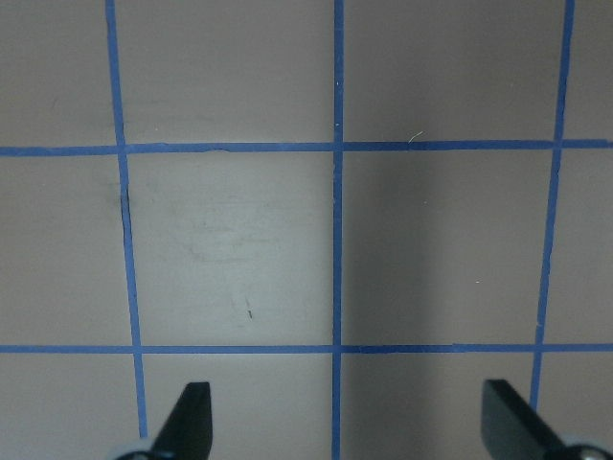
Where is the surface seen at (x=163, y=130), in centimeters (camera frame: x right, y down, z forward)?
(-16.3, -10.8, 48.8)

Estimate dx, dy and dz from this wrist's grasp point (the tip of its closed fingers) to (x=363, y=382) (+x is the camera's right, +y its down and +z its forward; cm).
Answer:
(5.2, 12.8, 37.8)

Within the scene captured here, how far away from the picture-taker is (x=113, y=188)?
0.50 meters

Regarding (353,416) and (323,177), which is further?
(353,416)

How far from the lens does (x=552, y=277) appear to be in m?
0.51

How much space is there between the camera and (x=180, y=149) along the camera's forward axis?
49.1 centimetres

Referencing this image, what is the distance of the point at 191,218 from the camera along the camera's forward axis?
0.51 m

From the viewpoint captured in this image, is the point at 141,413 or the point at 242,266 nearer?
the point at 242,266

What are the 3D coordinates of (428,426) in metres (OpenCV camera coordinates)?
(0.146, 0.245, 0.548)

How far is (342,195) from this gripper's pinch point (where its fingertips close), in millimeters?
352

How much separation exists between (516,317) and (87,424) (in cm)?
54.1

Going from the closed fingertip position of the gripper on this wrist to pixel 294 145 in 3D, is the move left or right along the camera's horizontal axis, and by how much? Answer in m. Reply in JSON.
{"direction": "left", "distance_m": 0.030}

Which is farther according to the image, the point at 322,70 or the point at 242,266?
the point at 242,266

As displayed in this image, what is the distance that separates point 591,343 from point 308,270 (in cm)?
34.8

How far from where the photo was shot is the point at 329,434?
551mm

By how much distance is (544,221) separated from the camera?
0.50 m

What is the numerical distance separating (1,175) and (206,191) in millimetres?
233

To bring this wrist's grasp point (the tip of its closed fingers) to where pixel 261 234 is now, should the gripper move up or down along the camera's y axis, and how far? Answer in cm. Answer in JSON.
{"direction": "up", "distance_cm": 5.3}

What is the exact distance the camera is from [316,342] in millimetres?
530

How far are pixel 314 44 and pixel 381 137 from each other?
0.12 m

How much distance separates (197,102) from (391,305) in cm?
31.7

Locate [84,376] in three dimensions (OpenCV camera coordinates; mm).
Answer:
(-277, 180, 541)

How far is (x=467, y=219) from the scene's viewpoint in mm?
501

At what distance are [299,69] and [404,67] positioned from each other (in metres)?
0.11

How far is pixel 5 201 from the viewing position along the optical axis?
50.4 cm
